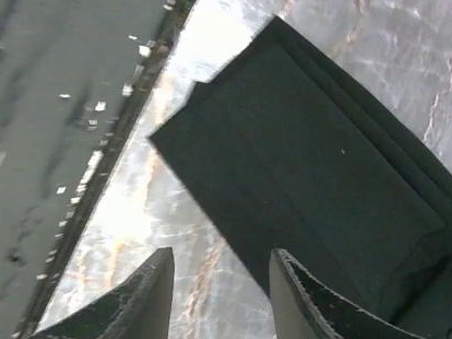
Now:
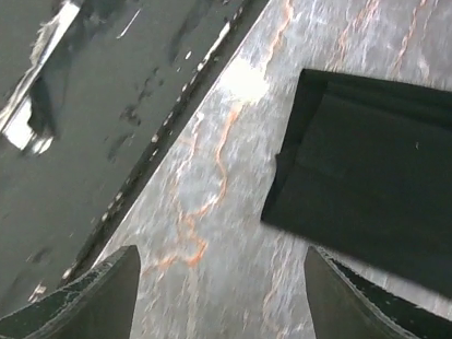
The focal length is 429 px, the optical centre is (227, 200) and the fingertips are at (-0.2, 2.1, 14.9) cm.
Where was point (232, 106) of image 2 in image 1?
[115, 234]
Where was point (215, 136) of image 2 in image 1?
[103, 265]
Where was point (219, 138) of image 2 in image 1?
[108, 267]
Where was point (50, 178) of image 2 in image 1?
out of view
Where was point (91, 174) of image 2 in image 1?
out of view
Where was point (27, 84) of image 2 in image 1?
out of view
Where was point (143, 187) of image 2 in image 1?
[38, 323]
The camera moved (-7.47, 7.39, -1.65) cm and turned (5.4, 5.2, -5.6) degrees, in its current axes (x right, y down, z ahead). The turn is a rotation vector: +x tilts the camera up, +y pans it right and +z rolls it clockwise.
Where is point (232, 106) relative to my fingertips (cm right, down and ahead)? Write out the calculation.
Match in image 1: (115, 234)
Lens distortion: small
Corrected for the turn = (115, 234) rotated by (-5.4, -5.2, 5.6) degrees = (66, 263)
Shift in x = 66 − 232 = -166 px
Pixels from centre = 66 − 227 = -161 px
Depth = (focal length × move right − pixels from centre × move ahead) / shift = (429 × (-7.47) − (-161) × (-1.65)) / (-166) = (-3204.63 − 265.65) / (-166) = -3470.28 / (-166) = 20.9 cm
Right of the camera = (x − centre x) × depth / focal length = (232 − 227) × 20.9 / 429 = 0.2 cm
Down from the camera = (y − centre y) × depth / focal length = (106 − 200) × 20.9 / 429 = -4.6 cm
From the fingertips = (right, down, depth) − fingertips = (0.2, -4.6, 20.9) − (-0.2, 2.1, 14.9) = (0.4, -6.7, 6.0) cm
Would the fingertips close on that exact spot? no
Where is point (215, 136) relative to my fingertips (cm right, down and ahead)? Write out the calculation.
Match in image 1: (103, 265)
Lens distortion: small
Corrected for the turn = (103, 265) rotated by (-5.4, -5.2, 5.6) degrees = (49, 295)
Shift in x = 49 − 215 = -166 px
Pixels from centre = 49 − 227 = -178 px
Depth = (focal length × move right − pixels from centre × move ahead) / shift = (429 × (-7.47) − (-178) × (-1.65)) / (-166) = (-3204.63 − 293.7) / (-166) = -3498.33 / (-166) = 21.1 cm
Right of the camera = (x − centre x) × depth / focal length = (215 − 227) × 21.1 / 429 = -0.6 cm
Down from the camera = (y − centre y) × depth / focal length = (136 − 200) × 21.1 / 429 = -3.1 cm
From the fingertips = (right, down, depth) − fingertips = (-0.6, -3.1, 21.1) − (-0.2, 2.1, 14.9) = (-0.4, -5.2, 6.2) cm
Would the fingertips close on that exact spot? no
